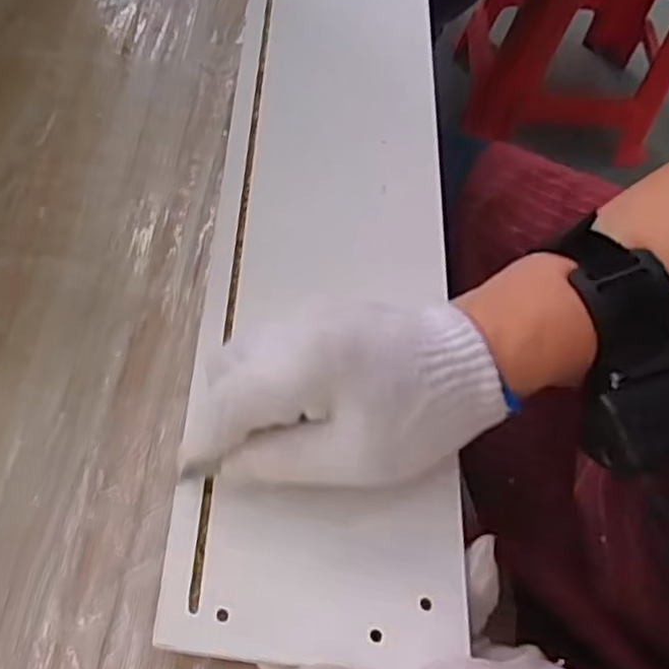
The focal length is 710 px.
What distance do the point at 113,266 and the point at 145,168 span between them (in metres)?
0.08

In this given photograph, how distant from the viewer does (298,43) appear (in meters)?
0.50

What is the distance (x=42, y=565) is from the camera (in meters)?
0.32

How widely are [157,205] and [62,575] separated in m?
0.23

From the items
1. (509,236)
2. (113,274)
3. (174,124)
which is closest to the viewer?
(113,274)

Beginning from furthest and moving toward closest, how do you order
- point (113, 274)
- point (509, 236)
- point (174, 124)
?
point (509, 236)
point (174, 124)
point (113, 274)

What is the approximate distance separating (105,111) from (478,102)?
1.70 meters

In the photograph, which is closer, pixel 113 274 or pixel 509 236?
pixel 113 274

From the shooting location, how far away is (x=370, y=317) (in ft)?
1.00

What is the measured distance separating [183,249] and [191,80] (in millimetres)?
153

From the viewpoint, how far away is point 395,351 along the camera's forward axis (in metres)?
0.29

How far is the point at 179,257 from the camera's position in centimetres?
41.9

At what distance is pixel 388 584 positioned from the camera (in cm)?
32.0

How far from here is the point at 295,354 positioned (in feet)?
0.93

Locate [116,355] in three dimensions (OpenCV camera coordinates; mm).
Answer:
(-125, 11, 383)

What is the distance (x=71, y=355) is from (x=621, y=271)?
27.3 centimetres

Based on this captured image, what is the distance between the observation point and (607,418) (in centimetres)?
31.5

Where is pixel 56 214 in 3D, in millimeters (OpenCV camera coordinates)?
(-179, -77, 423)

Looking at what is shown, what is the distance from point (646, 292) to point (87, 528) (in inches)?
10.66

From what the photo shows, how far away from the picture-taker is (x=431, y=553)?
1.076 feet

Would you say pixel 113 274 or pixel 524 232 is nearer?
pixel 113 274

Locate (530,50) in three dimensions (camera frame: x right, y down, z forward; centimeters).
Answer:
(45.7, -70.4, 183.5)
